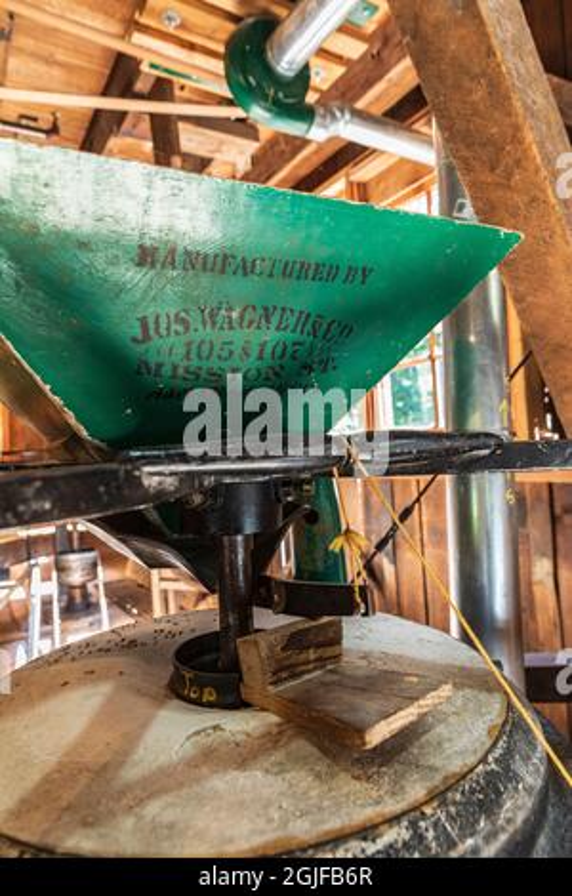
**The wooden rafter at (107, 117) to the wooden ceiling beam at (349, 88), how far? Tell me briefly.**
Estimated: 117 cm.

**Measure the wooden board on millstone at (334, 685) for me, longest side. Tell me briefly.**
Best guess, 34 cm.

